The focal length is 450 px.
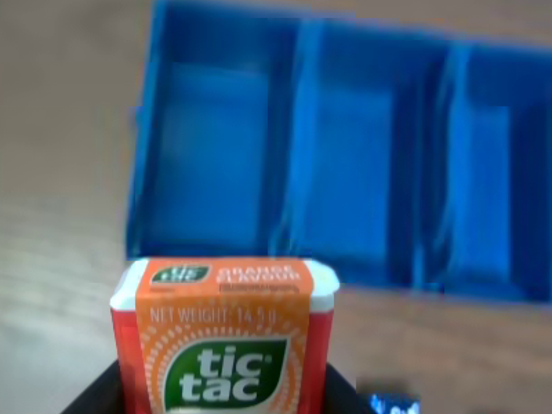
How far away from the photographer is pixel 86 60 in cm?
32.9

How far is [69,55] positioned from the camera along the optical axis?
32.6 cm

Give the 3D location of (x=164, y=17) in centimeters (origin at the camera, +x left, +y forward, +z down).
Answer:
(6.7, 26.4, -11.3)

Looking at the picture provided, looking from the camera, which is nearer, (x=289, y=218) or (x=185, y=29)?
(x=289, y=218)

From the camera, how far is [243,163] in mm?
341

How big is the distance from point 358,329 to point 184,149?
0.19m

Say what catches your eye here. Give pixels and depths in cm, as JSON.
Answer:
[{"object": "blue tray", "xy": [360, 267], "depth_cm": 33.9}]

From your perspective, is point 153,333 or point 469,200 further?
point 469,200

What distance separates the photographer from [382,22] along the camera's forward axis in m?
0.40

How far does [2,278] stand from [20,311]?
2.7cm

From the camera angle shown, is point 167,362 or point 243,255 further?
point 243,255

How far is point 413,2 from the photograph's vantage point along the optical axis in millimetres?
408

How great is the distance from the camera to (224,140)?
1.118 ft

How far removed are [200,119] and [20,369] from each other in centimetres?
22.0

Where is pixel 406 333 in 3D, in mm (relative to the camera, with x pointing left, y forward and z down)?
(-97, 352, 96)

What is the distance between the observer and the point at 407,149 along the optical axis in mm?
341

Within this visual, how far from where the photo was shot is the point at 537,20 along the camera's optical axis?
1.423 feet

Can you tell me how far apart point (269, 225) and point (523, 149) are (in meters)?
0.21
